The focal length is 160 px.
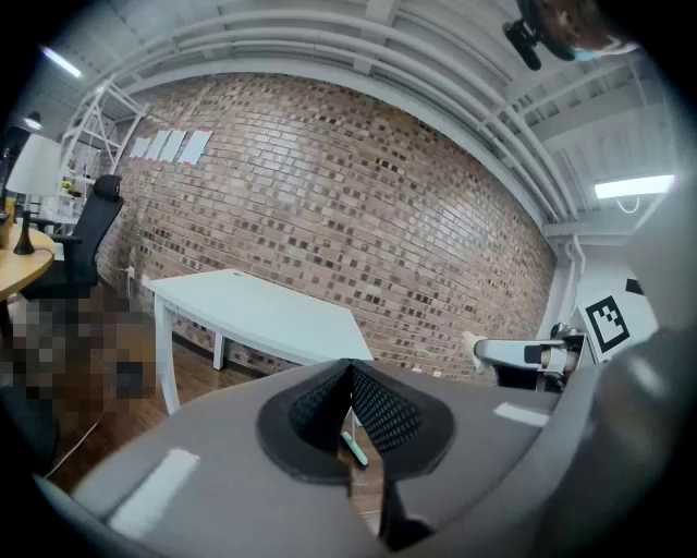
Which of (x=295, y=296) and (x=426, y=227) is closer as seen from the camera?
(x=295, y=296)

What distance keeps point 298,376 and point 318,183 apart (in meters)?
1.101

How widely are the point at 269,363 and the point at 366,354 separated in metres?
0.863

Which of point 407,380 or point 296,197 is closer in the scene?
point 407,380

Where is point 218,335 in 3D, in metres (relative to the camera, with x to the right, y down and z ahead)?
(-0.884, 0.397, 0.921)

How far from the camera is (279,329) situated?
479 mm

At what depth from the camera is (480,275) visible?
3.953 feet

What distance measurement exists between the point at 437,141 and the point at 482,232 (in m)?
0.877

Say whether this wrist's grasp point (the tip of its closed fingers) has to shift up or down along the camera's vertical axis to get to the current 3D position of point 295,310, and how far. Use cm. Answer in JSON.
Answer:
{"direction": "down", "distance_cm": 9.0}

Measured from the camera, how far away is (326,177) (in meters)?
0.953

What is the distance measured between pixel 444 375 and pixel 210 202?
93.22 inches

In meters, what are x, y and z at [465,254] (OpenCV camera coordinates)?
(0.964, -0.188, 1.157)

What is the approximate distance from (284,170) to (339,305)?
952 millimetres

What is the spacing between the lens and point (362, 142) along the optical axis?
0.953m

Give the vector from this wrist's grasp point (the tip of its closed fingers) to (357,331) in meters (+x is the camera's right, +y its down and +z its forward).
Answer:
(0.040, 0.192, 0.604)

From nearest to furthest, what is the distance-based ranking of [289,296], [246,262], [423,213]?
[289,296] < [246,262] < [423,213]

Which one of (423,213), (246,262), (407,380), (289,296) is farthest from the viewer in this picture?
(423,213)

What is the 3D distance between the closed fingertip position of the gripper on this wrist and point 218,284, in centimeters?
73.7

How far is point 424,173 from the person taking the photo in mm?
1039

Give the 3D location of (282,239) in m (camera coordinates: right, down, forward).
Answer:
(-0.399, -0.238, 0.961)

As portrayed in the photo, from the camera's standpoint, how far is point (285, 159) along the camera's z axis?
901 mm

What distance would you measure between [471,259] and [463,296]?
31.7cm

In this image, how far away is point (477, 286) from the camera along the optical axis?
1.210m

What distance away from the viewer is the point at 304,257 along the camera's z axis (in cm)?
99.3

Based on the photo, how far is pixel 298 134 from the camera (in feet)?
2.910

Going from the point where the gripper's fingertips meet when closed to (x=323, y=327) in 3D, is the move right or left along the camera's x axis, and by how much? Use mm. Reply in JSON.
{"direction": "left", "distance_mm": 99}

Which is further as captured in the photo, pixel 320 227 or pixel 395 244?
pixel 395 244
